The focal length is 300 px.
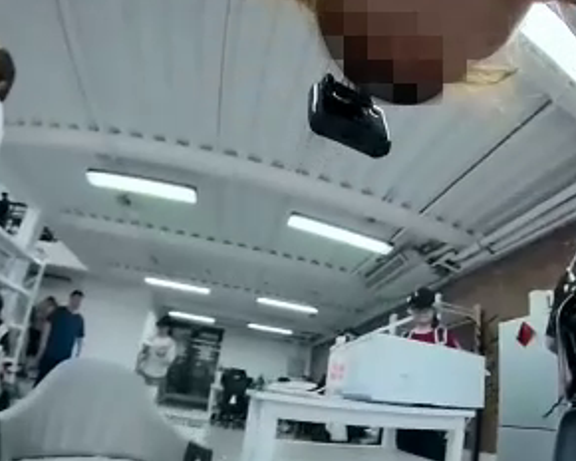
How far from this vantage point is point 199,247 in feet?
15.690

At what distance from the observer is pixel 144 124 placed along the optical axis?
2.874 meters

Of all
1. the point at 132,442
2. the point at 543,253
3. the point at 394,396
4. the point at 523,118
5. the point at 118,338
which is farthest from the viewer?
the point at 118,338

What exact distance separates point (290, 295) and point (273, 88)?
3.582 metres

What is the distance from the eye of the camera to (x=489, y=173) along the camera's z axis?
2.579m

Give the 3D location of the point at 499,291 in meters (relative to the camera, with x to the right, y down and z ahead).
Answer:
(2.319, 0.553, 2.769)

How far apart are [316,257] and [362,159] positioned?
7.394 ft

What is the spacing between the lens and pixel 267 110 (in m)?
2.579

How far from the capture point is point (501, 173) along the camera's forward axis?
2525mm

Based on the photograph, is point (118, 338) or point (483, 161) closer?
point (483, 161)

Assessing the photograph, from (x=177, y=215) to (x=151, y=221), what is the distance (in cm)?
54.9

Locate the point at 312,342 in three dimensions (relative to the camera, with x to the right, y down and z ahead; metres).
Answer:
(0.432, 2.043, 5.205)

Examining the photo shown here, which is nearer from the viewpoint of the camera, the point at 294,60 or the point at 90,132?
the point at 294,60

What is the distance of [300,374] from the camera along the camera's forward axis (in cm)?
500.3

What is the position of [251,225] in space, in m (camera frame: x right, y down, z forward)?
(-0.513, -0.076, 4.306)

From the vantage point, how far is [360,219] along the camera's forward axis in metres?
3.719

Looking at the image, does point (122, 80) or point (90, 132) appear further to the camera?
point (90, 132)

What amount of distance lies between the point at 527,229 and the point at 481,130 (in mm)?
1130

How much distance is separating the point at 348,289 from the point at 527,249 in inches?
116.42

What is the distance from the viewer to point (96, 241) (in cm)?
511.0

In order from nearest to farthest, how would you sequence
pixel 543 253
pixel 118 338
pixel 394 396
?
pixel 394 396 < pixel 543 253 < pixel 118 338

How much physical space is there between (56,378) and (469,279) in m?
3.989

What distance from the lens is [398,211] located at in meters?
3.174
